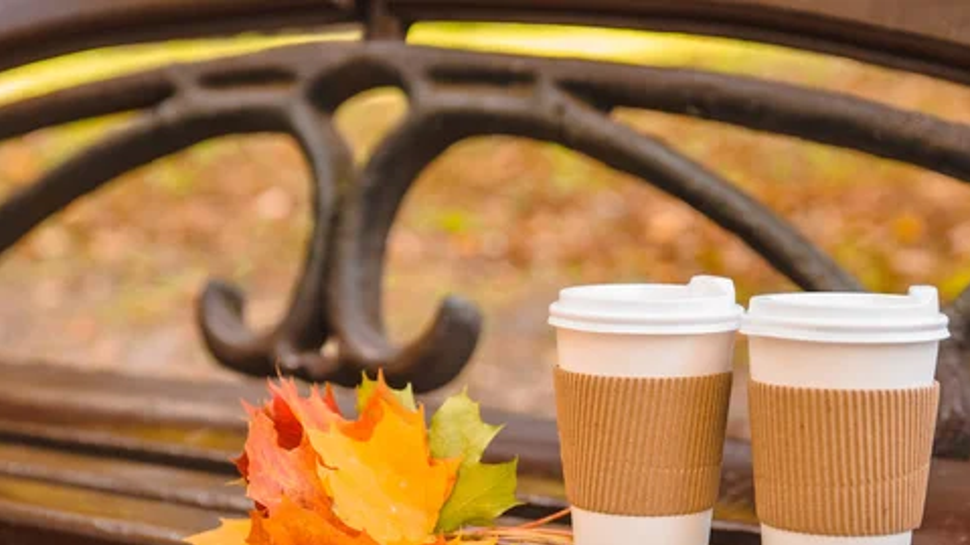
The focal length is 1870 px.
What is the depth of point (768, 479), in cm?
84.7
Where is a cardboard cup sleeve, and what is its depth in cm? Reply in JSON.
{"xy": [841, 458], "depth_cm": 82.3}
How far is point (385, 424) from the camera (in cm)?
90.5
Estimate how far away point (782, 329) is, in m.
0.822
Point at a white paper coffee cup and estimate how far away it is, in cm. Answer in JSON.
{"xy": [857, 367], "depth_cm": 81.4}
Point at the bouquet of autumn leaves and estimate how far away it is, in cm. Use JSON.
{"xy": [357, 535], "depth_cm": 85.8}
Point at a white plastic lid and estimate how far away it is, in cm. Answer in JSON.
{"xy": [847, 317], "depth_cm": 80.8}
